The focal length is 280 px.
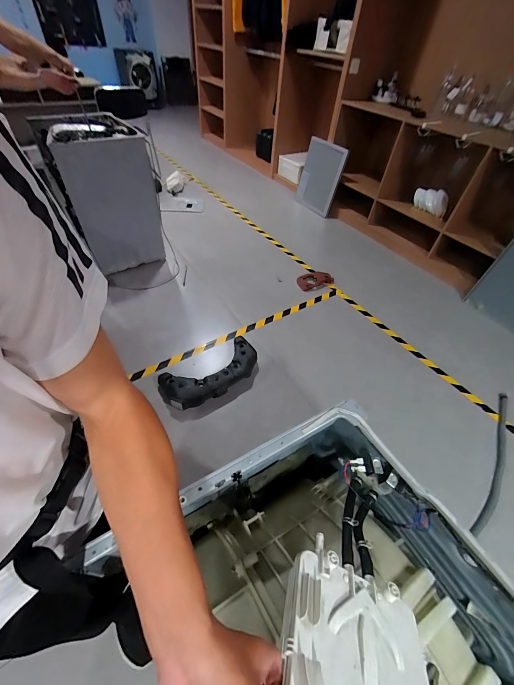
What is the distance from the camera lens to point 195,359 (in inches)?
61.93

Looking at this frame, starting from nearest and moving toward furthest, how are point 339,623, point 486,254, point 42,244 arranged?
1. point 42,244
2. point 339,623
3. point 486,254

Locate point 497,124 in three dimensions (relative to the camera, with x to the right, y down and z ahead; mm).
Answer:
(1492, -1356, 1769)

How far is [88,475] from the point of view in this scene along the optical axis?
385 millimetres

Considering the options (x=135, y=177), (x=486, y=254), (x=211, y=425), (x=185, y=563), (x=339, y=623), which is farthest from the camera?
(x=486, y=254)

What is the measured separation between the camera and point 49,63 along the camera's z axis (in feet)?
4.232

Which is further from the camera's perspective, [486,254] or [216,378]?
[486,254]

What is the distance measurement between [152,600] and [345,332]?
1.715 metres

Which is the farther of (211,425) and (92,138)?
(92,138)

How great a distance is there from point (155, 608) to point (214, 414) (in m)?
1.164

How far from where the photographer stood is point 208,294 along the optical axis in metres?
1.962

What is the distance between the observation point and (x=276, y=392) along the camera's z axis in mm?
1480

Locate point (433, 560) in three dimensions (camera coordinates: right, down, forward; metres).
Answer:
(0.321, 0.397, 0.517)

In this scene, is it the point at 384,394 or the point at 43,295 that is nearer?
the point at 43,295

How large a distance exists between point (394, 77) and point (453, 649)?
9.218 ft

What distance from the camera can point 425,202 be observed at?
2001mm

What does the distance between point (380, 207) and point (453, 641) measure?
2.545 m

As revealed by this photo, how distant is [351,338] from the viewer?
1768 mm

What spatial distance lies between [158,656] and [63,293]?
28.5cm

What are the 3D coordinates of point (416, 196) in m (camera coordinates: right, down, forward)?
(1.161, -1.061, 2.072)

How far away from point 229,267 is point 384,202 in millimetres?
1340

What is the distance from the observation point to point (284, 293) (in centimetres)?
198.4

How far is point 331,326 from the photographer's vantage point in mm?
1818
